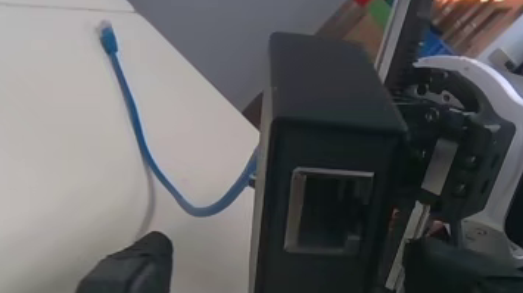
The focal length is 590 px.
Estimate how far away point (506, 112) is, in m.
0.183
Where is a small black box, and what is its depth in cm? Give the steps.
Pixel: (332, 122)
Edges: (255, 218), (386, 228)
Span in the image = √((386 − 255)² + (228 − 218)²) = 131 px
Actual span ≈ 2.2 cm
Distance = focal length × actual span ÷ span in the image = 590 × 2.2 ÷ 131 = 9.9 cm
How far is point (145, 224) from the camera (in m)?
0.377
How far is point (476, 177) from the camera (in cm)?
17.2
